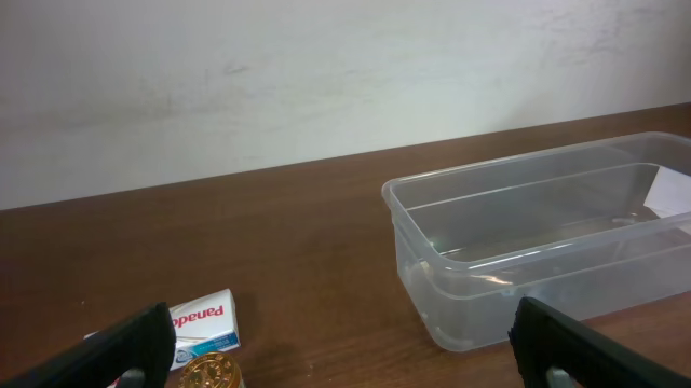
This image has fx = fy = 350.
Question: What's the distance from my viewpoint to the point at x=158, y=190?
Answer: 57.9 centimetres

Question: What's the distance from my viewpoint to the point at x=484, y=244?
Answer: 37.6 centimetres

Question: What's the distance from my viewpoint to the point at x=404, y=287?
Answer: 34.2 centimetres

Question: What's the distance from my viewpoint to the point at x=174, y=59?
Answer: 51.6 centimetres

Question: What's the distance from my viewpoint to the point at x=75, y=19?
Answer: 47.0 centimetres

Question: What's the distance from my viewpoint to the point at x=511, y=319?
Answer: 25.6 centimetres

